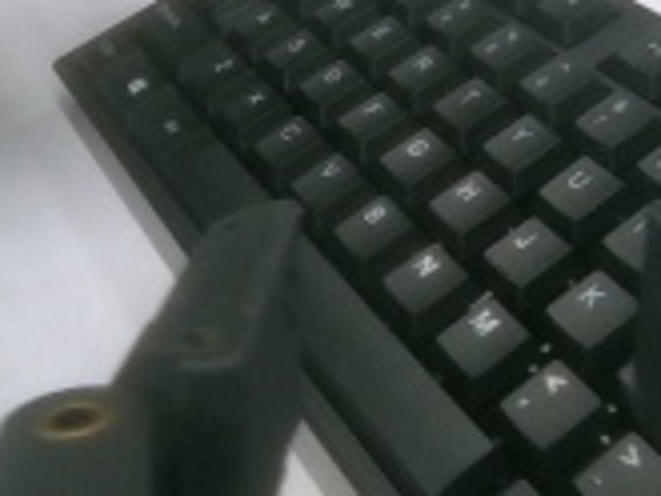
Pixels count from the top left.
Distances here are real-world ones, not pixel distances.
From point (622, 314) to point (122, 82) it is 155 millimeters.
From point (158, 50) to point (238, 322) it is 190 millimeters.
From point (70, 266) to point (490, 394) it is 123 millimeters.
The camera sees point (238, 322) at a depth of 78 millimeters.
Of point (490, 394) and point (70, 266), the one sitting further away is point (70, 266).
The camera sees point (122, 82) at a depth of 248 millimeters.
